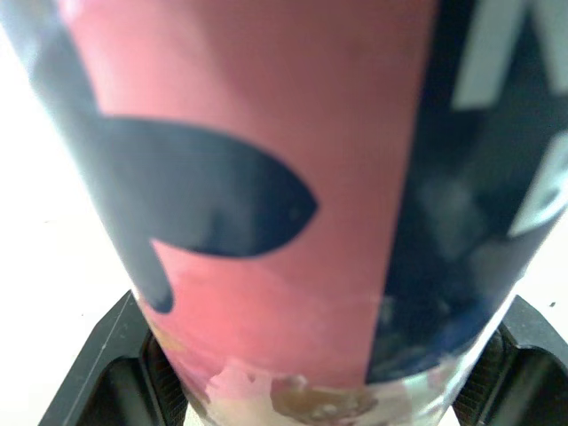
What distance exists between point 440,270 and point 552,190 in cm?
1.9

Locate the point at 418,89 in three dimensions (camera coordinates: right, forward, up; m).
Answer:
(0.013, 0.032, 0.011)

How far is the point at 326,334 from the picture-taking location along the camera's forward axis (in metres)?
0.045

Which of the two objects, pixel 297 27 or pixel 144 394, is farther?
pixel 144 394

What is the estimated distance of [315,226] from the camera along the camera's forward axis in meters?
0.037

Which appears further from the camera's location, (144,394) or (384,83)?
(144,394)

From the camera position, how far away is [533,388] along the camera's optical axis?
0.194 feet

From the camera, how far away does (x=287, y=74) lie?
31mm

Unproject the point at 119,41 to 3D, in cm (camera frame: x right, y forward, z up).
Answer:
(-1.6, 3.3, 1.7)

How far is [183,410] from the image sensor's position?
77mm

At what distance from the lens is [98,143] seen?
0.132ft

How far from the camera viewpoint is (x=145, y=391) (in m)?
0.064

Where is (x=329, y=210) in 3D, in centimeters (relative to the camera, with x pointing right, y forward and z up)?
(0.5, 3.6, 0.0)

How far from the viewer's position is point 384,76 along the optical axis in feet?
0.102

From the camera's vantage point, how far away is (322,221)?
3.7cm

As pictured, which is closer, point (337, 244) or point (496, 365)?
point (337, 244)

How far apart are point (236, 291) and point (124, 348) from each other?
0.032 metres

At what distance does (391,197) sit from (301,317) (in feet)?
0.062

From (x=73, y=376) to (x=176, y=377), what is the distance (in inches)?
0.74

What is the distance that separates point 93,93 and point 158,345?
0.151 feet
